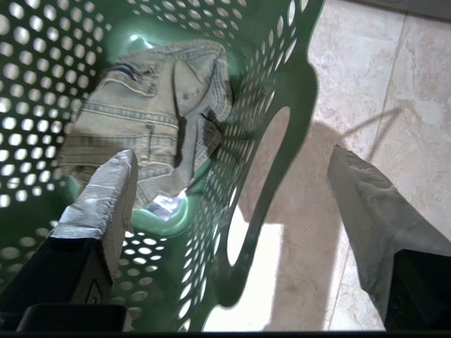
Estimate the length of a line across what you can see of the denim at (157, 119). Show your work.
Real span ≈ 18.5 cm
Opposite edges: (100, 81), (210, 154)
Apparent span = √((210 − 100)² + (154 − 81)²) = 132 px
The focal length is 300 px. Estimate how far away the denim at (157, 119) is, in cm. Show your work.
Distance from the camera = focal length × real span ÷ apparent span = 300 × 18.5 ÷ 132 = 42.0 cm
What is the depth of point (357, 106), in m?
0.494
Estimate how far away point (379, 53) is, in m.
0.485
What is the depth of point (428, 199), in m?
0.505
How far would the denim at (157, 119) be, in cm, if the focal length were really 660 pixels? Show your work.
Distance from the camera = focal length × real span ÷ apparent span = 660 × 18.5 ÷ 132 = 92.5 cm
